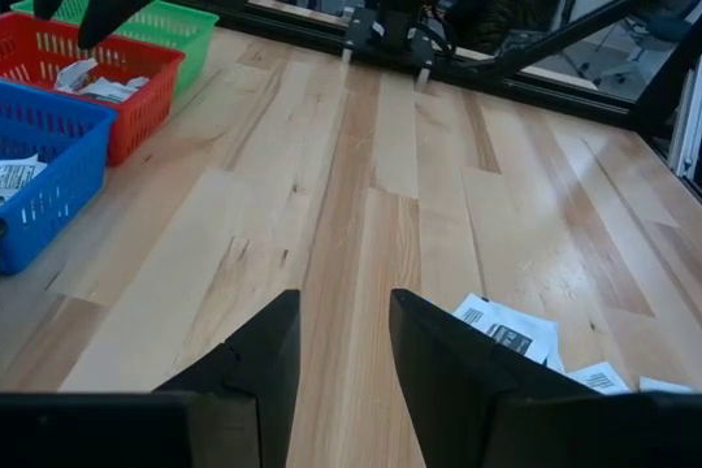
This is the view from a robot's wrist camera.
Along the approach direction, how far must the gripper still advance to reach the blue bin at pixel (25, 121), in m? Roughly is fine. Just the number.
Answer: 0.19
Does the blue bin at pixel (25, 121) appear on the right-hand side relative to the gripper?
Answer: no
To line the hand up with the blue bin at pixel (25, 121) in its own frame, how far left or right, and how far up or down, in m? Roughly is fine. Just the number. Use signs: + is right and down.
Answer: (-0.20, -0.03)
